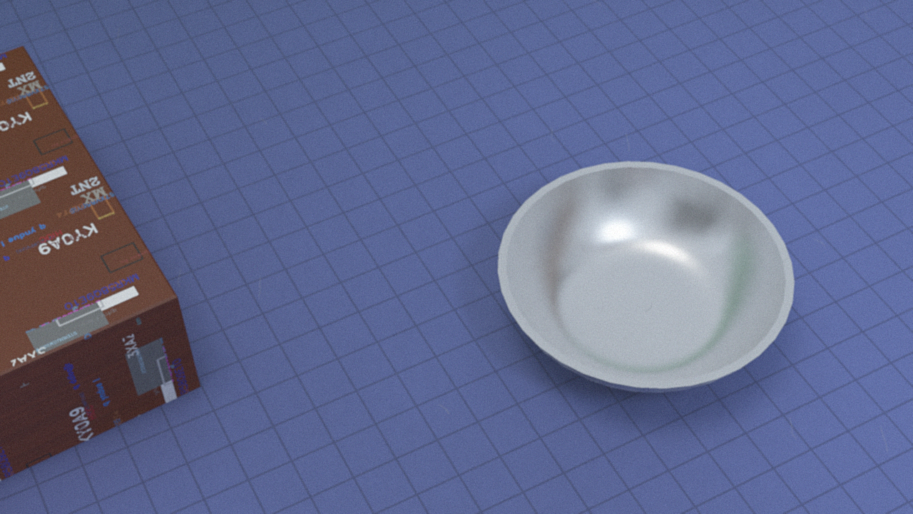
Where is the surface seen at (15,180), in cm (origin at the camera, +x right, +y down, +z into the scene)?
(-15.6, -2.7, 48.6)

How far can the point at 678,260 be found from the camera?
523 millimetres

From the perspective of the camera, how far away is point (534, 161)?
1.851ft

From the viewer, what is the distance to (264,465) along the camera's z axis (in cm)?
47.1

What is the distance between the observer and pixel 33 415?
0.453m

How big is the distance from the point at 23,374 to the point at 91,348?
2.3 centimetres

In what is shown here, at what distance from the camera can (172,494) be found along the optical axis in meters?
0.464

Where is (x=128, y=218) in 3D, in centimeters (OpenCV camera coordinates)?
(-11.3, -1.3, 47.4)

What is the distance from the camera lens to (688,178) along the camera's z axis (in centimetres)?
51.9

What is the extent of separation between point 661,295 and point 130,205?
8.37 inches

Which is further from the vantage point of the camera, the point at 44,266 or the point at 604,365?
the point at 604,365

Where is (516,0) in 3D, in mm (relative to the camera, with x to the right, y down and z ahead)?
(27, -118, 631)

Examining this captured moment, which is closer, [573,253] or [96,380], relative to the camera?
[96,380]

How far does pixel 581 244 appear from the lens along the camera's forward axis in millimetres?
524

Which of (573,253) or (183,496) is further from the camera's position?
(573,253)

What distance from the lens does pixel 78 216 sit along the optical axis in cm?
47.4

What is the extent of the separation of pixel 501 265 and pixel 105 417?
147 mm

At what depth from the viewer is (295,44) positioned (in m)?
0.612

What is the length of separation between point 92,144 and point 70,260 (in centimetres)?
12.2

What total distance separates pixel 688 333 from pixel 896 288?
0.280 feet

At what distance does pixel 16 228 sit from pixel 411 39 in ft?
0.696
